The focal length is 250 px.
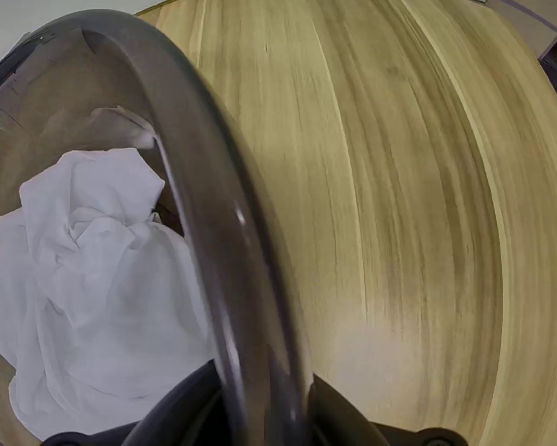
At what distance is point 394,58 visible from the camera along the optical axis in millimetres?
219

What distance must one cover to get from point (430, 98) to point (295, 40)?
0.498 feet

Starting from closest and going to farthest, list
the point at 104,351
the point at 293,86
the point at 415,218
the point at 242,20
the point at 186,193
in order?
the point at 186,193 < the point at 104,351 < the point at 415,218 < the point at 293,86 < the point at 242,20

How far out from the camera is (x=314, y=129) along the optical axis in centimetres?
20.7

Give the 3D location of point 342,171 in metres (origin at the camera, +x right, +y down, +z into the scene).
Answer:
(0.051, -0.041, 0.197)

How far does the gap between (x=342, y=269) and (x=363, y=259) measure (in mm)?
18

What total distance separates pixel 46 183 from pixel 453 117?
1.218ft

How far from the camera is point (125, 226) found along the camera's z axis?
149mm

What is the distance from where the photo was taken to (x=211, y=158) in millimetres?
63

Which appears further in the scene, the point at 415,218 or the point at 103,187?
the point at 415,218

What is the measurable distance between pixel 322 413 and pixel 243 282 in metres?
0.047

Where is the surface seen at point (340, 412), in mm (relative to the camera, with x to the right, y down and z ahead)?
(20, 55, 59)

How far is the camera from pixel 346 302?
0.177 meters

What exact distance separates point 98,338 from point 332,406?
175 mm

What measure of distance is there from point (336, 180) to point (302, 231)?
4.9 cm

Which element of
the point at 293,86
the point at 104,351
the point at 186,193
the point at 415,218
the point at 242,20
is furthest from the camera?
the point at 242,20

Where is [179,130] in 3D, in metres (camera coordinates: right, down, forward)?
(-0.027, -0.026, 0.064)

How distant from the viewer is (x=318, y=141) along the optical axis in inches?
8.03

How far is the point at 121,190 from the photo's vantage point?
15.5 cm

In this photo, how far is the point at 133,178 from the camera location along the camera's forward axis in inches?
6.12

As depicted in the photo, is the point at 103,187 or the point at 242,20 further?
the point at 242,20

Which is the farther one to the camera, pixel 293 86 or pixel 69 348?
pixel 293 86

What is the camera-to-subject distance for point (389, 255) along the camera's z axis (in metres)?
0.181
